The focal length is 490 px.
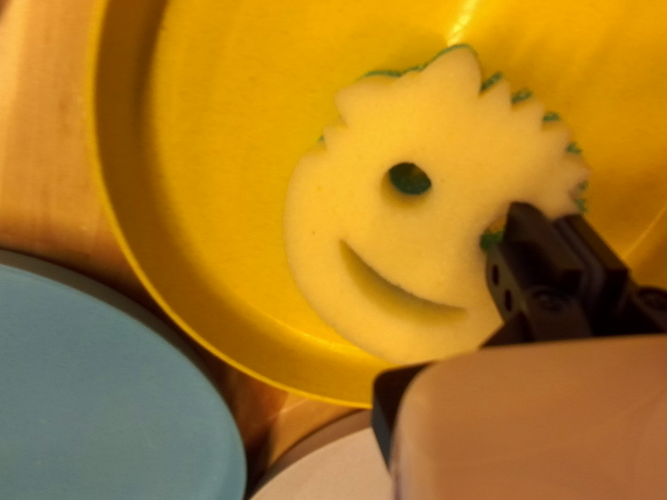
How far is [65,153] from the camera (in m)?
0.182

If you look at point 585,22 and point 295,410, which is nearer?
point 585,22

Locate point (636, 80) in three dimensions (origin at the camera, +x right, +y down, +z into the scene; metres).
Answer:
(0.115, -0.065, 0.185)

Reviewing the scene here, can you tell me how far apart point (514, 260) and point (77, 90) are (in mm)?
155

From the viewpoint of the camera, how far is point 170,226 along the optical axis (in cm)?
19.5

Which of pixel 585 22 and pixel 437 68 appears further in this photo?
pixel 585 22

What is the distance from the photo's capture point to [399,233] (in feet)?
0.505

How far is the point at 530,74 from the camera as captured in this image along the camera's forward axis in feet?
0.594

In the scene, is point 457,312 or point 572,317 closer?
point 572,317

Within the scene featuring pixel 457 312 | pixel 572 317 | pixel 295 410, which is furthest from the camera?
pixel 295 410

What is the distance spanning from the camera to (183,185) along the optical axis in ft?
0.623

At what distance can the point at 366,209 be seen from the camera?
15.3 centimetres

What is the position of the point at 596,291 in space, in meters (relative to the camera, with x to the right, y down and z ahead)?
(0.063, 0.010, 0.116)

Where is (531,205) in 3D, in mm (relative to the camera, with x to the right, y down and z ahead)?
(58, -13, 144)

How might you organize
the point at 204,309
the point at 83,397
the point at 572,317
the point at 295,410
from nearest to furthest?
the point at 572,317, the point at 204,309, the point at 83,397, the point at 295,410

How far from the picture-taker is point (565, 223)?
0.135 metres

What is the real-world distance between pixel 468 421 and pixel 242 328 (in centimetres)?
16.2

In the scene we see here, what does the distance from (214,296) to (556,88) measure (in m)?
0.160

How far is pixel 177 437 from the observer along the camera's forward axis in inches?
10.18

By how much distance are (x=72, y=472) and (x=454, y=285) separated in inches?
9.20

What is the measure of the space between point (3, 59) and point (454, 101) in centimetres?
14.7

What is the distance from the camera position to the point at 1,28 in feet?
0.522

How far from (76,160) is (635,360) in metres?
0.186
